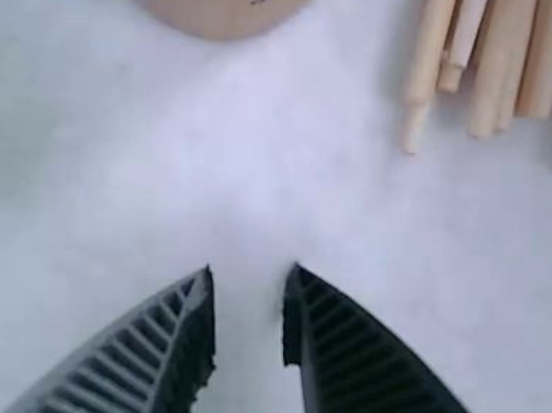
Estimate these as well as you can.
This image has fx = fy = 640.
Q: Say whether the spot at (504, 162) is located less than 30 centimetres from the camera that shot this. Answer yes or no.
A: yes
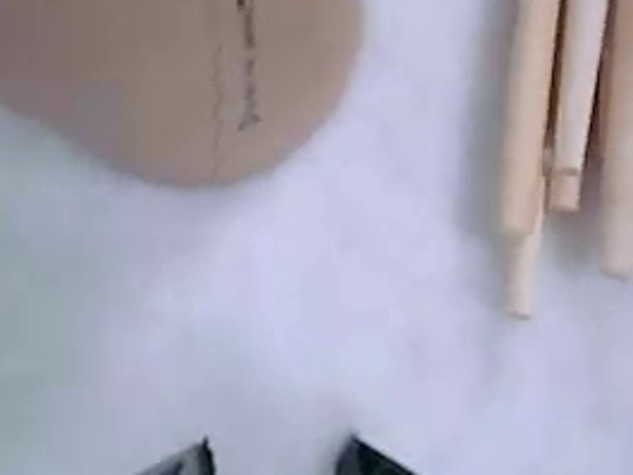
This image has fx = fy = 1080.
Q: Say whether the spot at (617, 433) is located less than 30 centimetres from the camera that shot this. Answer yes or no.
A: yes
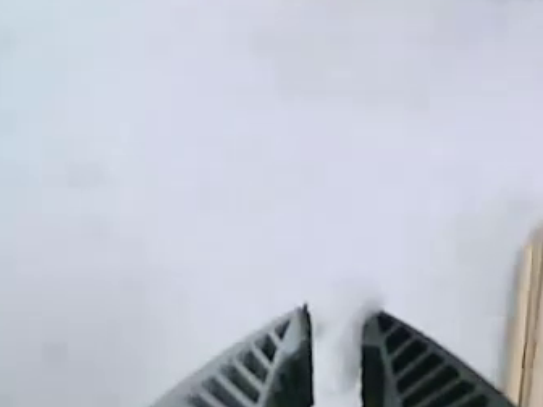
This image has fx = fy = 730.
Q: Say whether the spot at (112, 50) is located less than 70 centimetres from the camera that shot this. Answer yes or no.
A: yes
